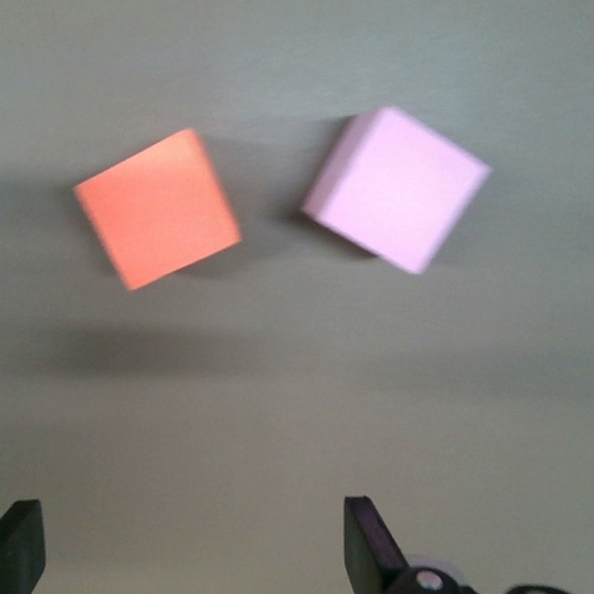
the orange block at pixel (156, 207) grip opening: 6.4 cm
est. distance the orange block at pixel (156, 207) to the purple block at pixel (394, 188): 11.5 cm
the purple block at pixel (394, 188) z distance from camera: 24.5 cm
